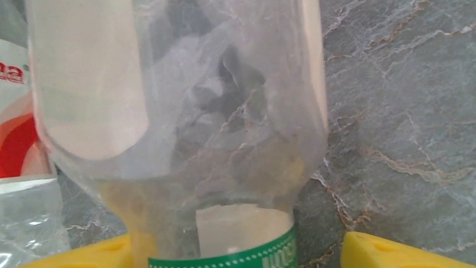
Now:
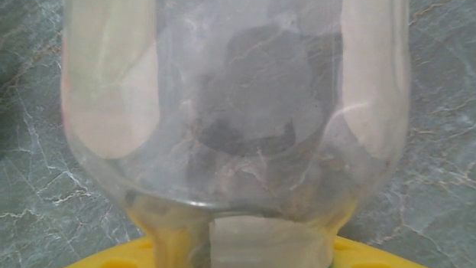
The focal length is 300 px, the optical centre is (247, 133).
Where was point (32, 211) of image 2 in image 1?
[96, 223]
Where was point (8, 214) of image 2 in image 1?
[74, 227]
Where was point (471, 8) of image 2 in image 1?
out of view
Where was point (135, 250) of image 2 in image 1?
on the gripper
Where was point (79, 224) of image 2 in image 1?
hidden
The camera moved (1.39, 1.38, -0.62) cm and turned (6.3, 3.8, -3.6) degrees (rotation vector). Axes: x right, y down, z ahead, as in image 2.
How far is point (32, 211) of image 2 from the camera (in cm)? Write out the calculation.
Match in image 1: (96, 223)
Lens distortion: small
Without the rotation = (96, 223) rotated by (-6.3, -3.8, 3.6) degrees = (57, 253)
Disparity in y = 253 − 211 = 42 px
Pixels from centre = 253 − 133 = 120 px
Depth = (focal length × move down − pixels from centre × move ahead) / disparity = (300 × 1.38 − 120 × (-0.62)) / 42 = (414 − (-74.4)) / 42 = 488.4 / 42 = 11.6 cm
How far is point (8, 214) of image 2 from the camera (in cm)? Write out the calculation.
Match in image 1: (74, 227)
Lens distortion: small
Without the rotation = (74, 227) rotated by (-6.3, -3.8, 3.6) degrees = (31, 257)
Disparity in y = 257 − 214 = 43 px
Pixels from centre = 257 − 133 = 124 px
Depth = (focal length × move down − pixels from centre × move ahead) / disparity = (300 × 1.38 − 124 × (-0.62)) / 43 = (414 − (-76.88)) / 43 = 490.88 / 43 = 11.4 cm
